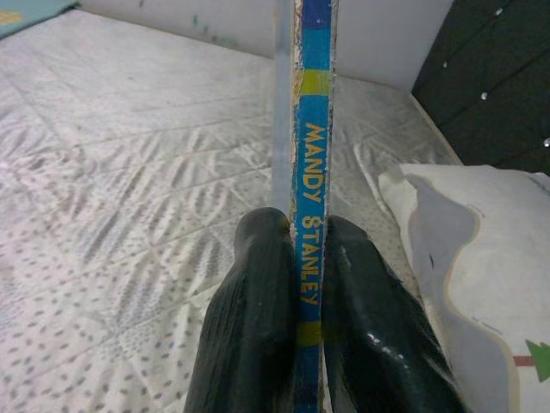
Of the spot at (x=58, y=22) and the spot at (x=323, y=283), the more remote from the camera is the spot at (x=58, y=22).
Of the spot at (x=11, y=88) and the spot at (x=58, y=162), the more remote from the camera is the spot at (x=11, y=88).
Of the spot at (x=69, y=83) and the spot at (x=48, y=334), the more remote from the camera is the spot at (x=69, y=83).
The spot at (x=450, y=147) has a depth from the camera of 1.05 metres.
